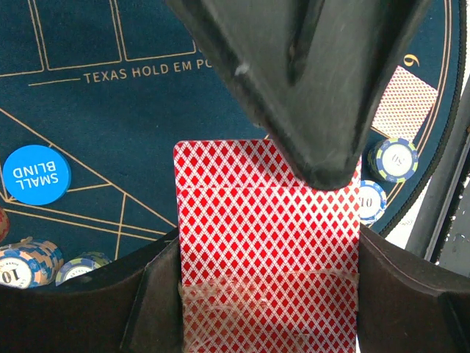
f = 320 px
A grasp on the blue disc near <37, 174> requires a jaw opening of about 2.1in.
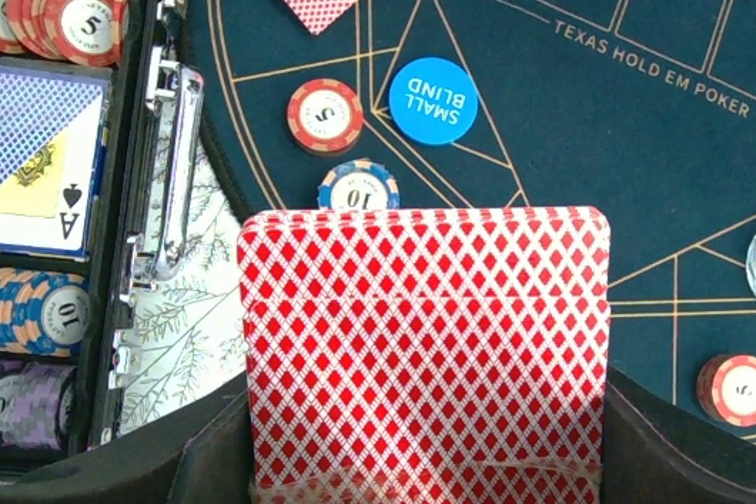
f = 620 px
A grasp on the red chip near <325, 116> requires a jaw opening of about 1.6in.
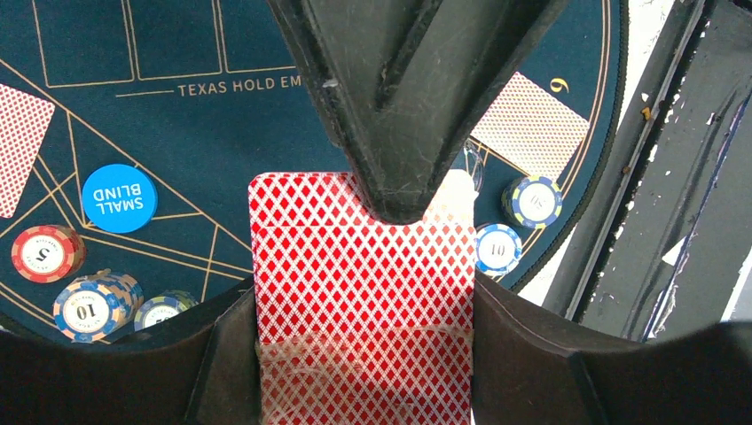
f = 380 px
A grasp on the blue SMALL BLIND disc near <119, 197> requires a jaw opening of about 2.1in.
